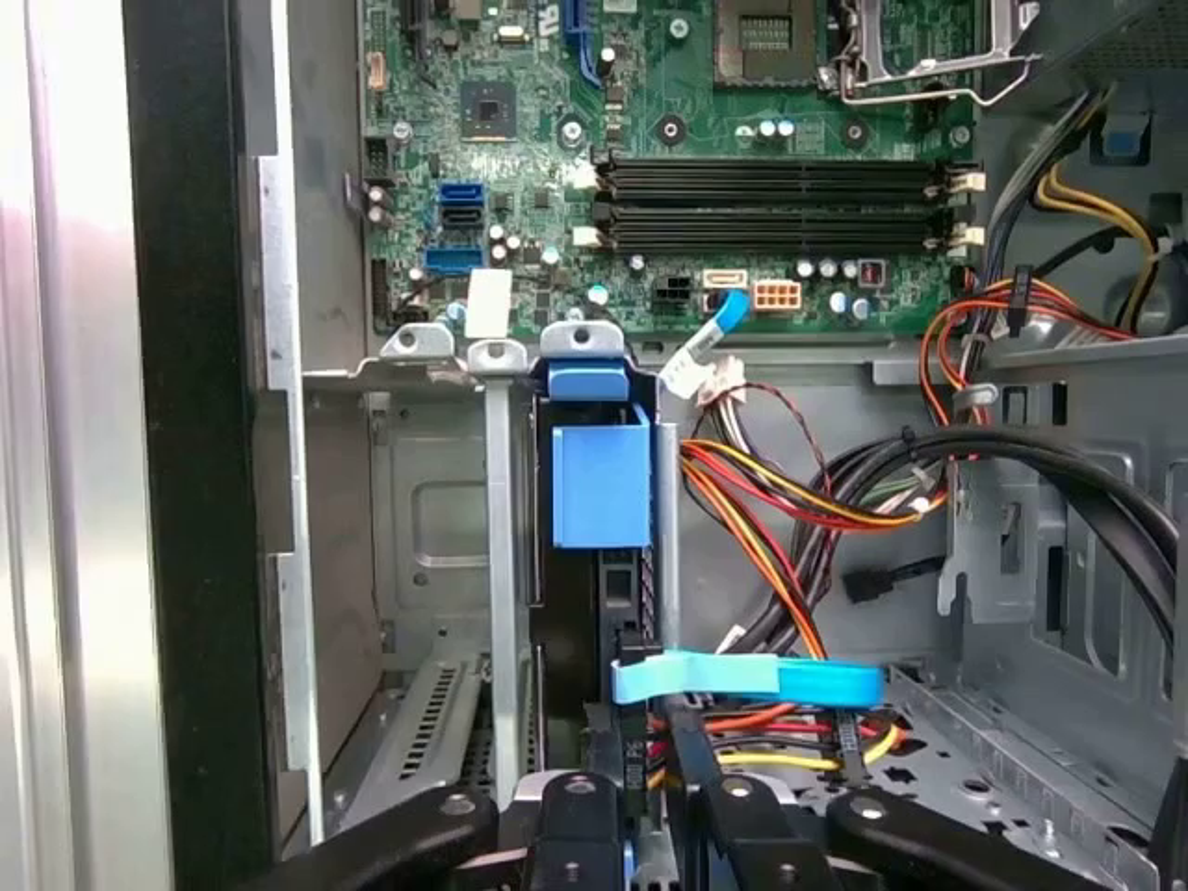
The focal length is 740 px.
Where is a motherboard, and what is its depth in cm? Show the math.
Position in the image: (645, 156)
Edge pixels: (364, 169), (968, 169)
Apparent size = 968 − 364 = 604 px
Real size ≈ 23.5 cm
Distance = focal length × real size ÷ apparent size = 740 × 23.5 ÷ 604 = 28.8 cm
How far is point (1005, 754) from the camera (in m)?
0.24
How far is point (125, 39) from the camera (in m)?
0.13
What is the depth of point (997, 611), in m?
0.27
